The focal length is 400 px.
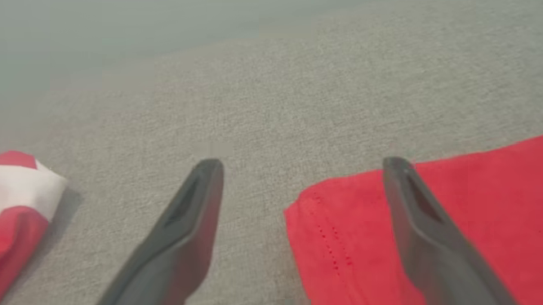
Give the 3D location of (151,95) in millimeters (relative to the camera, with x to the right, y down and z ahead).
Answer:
(-84, -40, 291)

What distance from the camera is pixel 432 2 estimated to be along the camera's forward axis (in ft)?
1.017

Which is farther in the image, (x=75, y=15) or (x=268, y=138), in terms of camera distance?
(x=75, y=15)

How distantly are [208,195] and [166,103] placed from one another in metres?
0.201

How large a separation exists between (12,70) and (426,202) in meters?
0.701

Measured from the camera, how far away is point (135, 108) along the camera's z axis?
0.283 meters

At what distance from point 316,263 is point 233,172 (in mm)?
71

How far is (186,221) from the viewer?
8.2cm

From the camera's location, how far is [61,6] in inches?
22.56

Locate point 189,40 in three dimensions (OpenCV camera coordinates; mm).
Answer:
(-127, -174, 628)

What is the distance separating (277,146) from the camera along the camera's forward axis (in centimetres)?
21.5

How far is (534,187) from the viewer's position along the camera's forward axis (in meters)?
0.155

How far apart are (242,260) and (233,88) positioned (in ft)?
0.436

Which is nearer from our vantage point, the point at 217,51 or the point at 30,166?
the point at 30,166

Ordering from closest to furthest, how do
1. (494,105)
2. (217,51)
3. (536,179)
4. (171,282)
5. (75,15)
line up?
(171,282)
(536,179)
(494,105)
(217,51)
(75,15)

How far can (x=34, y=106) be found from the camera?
33.2 centimetres

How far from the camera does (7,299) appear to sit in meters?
0.190

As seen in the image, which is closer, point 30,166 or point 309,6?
point 30,166

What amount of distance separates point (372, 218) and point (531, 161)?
73 mm

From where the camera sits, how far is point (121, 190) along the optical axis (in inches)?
8.69

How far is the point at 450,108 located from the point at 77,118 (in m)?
0.245

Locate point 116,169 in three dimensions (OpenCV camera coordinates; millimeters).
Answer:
(-86, 9, 236)

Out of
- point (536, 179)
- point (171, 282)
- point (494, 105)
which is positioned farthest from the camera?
point (494, 105)
